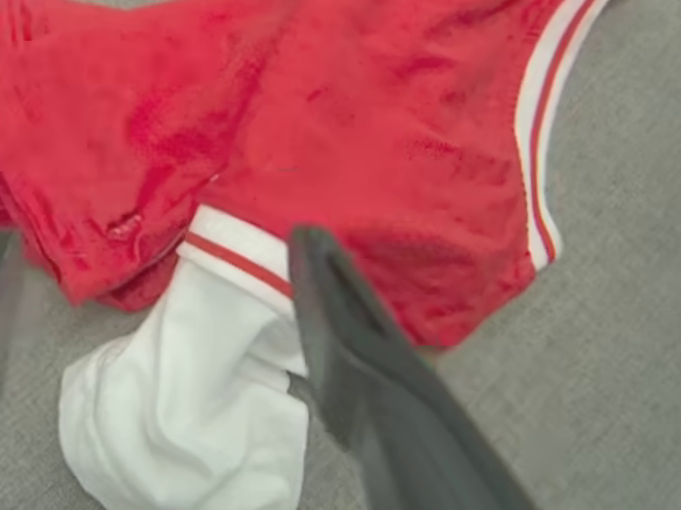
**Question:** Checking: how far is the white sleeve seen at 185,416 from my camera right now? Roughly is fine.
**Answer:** About 0.18 meters.

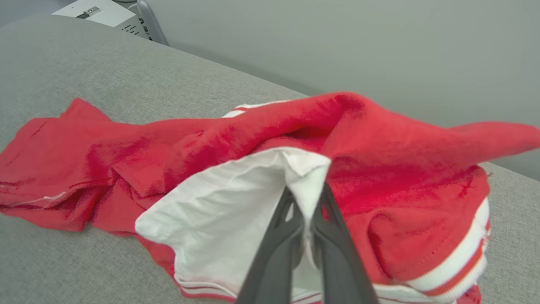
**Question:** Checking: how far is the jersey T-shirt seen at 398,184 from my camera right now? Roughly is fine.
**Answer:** About 0.11 meters.

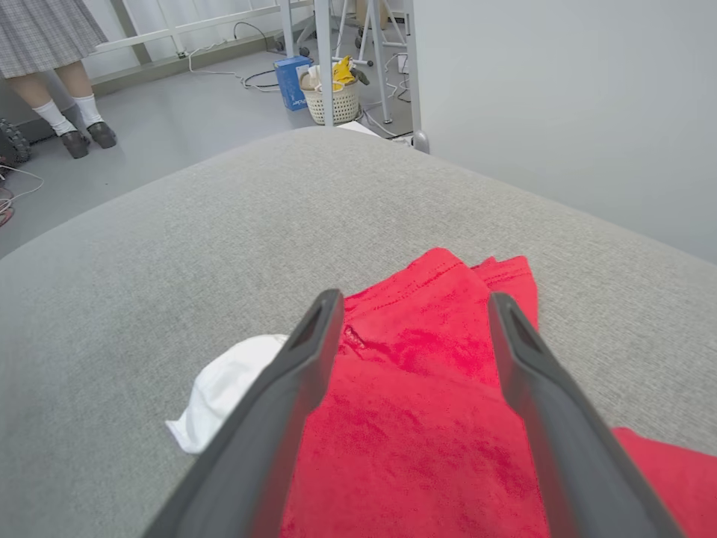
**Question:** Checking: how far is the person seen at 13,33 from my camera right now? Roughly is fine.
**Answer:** About 1.74 meters.

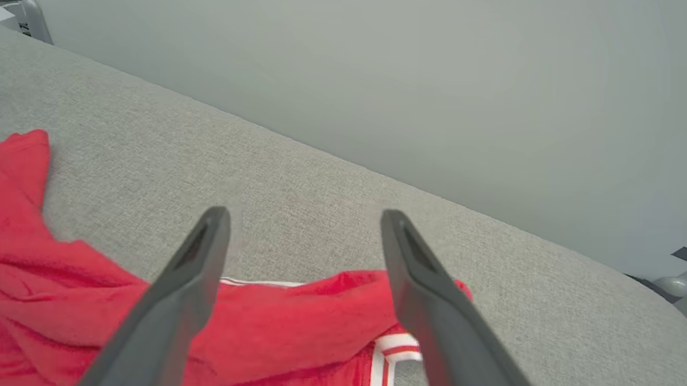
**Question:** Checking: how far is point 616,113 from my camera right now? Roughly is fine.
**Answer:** About 0.46 meters.

